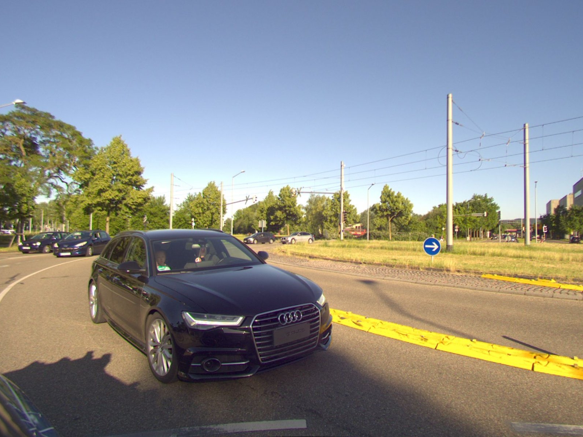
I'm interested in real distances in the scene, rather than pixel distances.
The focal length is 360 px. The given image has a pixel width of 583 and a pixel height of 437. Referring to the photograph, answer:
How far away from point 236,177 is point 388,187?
98.3 ft

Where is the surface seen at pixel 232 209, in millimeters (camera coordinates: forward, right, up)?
(54559, -8699, 1240)

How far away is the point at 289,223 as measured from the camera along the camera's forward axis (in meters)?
62.3

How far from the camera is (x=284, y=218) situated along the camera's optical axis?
199 feet

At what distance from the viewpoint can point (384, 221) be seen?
67.9 metres

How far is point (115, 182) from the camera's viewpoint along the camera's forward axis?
41.3 m

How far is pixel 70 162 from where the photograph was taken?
139 feet

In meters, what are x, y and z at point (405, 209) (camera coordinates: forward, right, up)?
(65.63, 20.83, 1.58)

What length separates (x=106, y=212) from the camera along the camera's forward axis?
38.5m

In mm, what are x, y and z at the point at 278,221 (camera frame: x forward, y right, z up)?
(61199, -2092, -598)

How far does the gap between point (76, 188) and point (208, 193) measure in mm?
23596

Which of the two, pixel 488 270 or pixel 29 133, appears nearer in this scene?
pixel 488 270

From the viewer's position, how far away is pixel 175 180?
46.8 meters

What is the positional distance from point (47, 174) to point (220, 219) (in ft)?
68.9

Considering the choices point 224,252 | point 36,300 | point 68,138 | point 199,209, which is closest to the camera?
point 224,252

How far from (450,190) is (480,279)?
11.0m

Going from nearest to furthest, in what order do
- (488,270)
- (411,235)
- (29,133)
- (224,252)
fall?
(224,252) < (488,270) < (29,133) < (411,235)

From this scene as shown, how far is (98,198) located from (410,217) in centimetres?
5063

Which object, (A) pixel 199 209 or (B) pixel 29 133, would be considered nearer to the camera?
(B) pixel 29 133

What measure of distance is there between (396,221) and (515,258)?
5214 centimetres

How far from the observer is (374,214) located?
6782 cm

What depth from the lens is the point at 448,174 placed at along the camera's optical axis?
19.6 m

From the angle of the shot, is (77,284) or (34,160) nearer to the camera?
(77,284)
